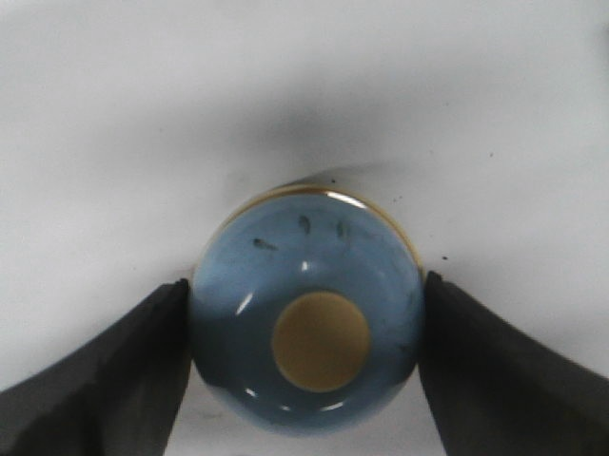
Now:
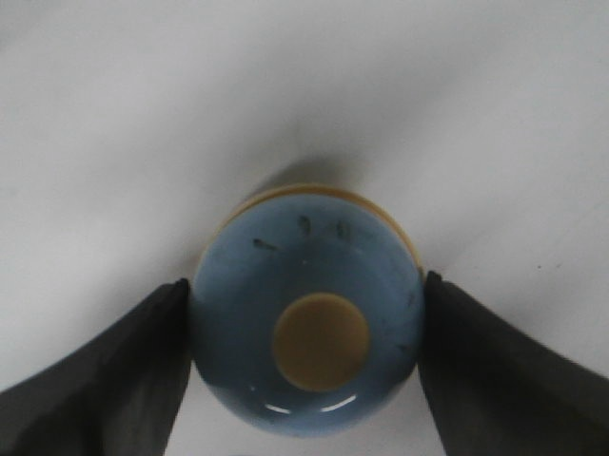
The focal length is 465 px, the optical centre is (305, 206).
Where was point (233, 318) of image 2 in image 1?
moved
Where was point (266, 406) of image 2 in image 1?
moved
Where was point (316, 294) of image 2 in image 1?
moved
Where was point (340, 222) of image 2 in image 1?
moved
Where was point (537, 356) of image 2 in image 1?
on the gripper
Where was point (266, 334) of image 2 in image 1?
moved
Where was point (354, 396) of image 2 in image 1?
moved
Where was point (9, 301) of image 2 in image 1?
out of view
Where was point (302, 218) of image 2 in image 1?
moved
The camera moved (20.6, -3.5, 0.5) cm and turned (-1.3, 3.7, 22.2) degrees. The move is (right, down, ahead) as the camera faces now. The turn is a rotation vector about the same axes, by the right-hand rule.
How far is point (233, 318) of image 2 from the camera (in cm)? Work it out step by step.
In image 1: it moved, so can't triangulate
Depth: about 9.6 cm
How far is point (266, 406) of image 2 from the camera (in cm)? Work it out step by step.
In image 1: it moved, so can't triangulate
Depth: about 9.5 cm
